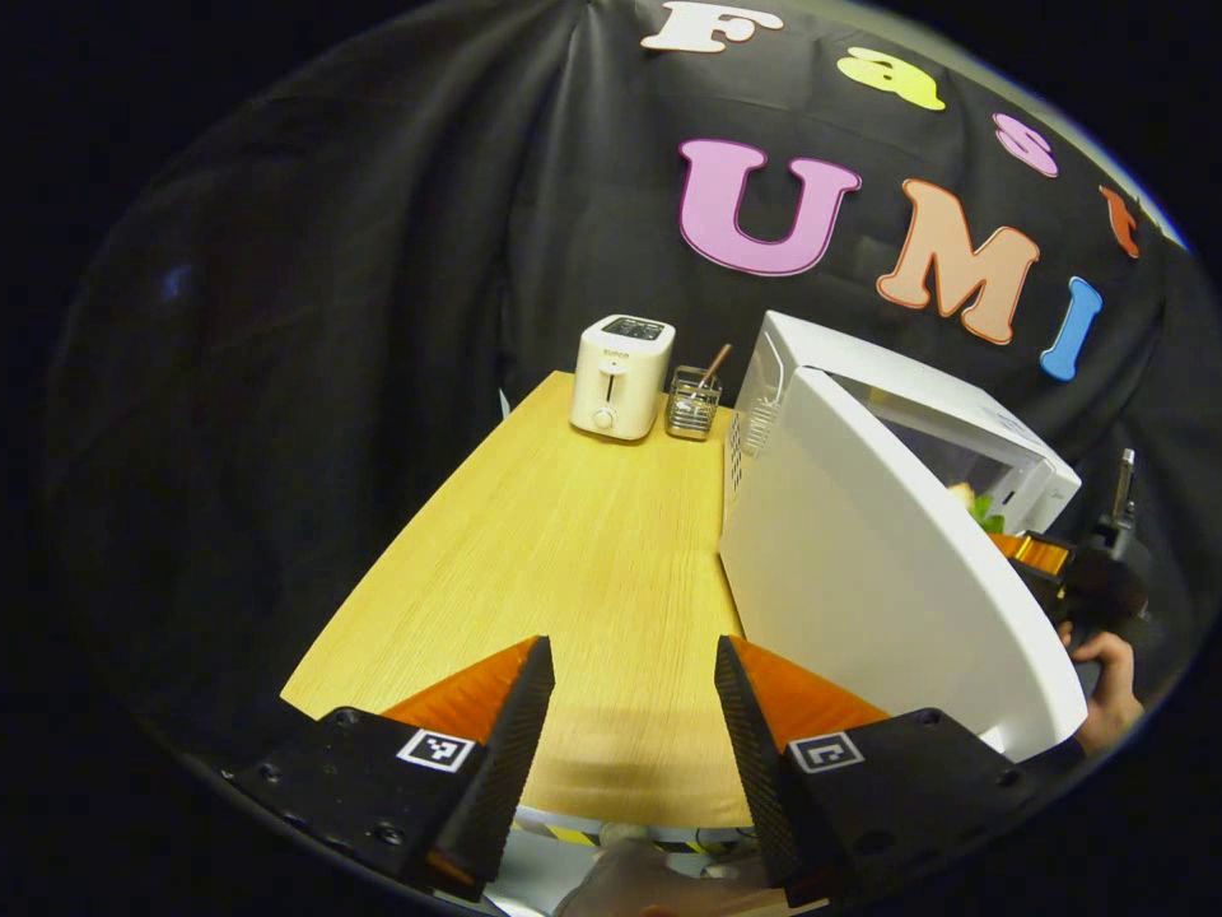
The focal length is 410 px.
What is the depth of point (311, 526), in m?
0.433
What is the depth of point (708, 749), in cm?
24.5
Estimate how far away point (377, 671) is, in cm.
23.4
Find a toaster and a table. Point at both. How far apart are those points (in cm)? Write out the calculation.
Toaster: pixel (620, 376), depth ≈ 54.7 cm
Table: pixel (537, 548), depth ≈ 40.0 cm
Gap in the image plane ≈ 24.9 cm
Depth gap = 54.7 - 40.0 = 14.7 cm
Straight-line distance = √(gap in the image plane² + depth gap²) = √(24.9² + 14.7²) = 28.9 cm
